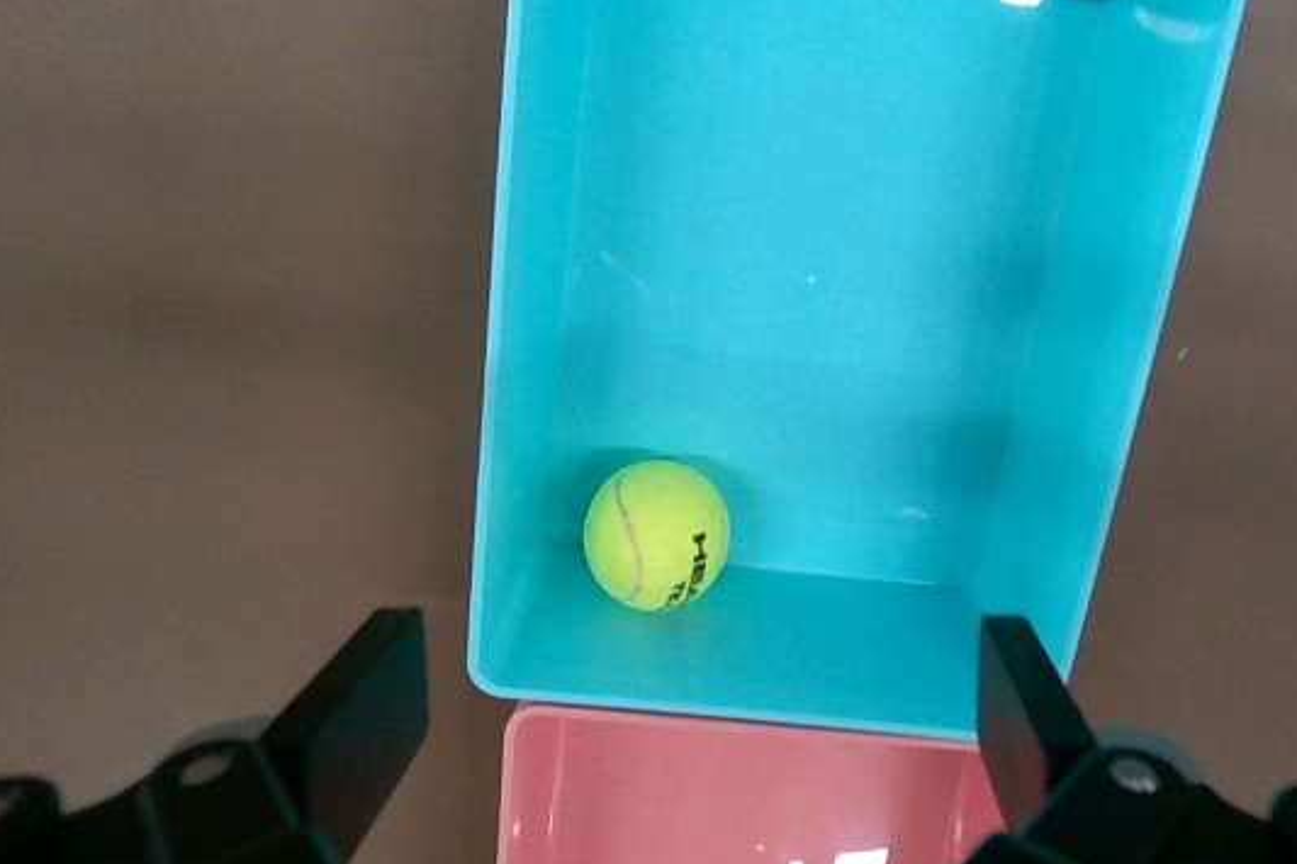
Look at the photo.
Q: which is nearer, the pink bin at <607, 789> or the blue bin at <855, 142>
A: the blue bin
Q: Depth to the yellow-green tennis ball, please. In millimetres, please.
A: 401mm
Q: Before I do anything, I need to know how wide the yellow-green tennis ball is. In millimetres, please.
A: 63mm
